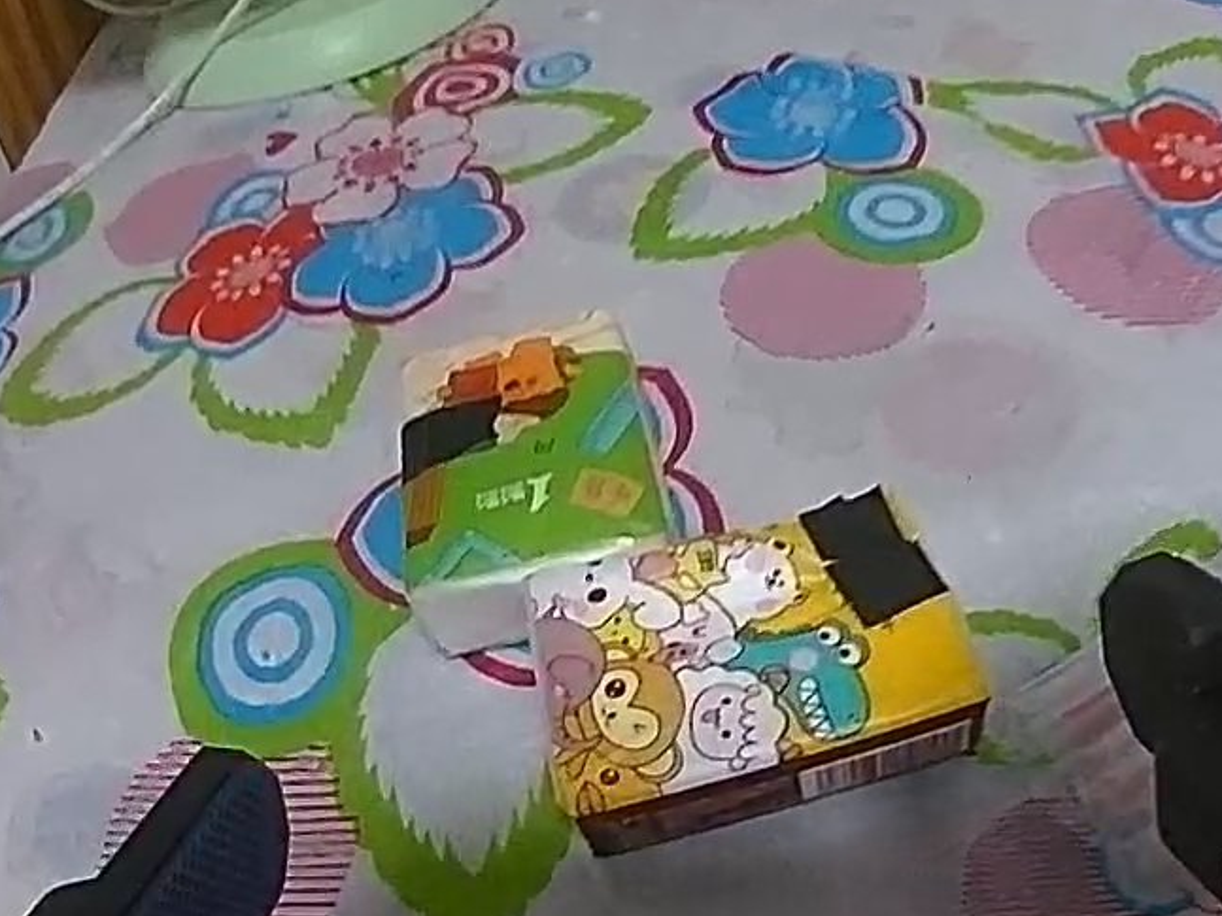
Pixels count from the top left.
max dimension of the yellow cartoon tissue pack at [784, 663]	7.3 centimeters.
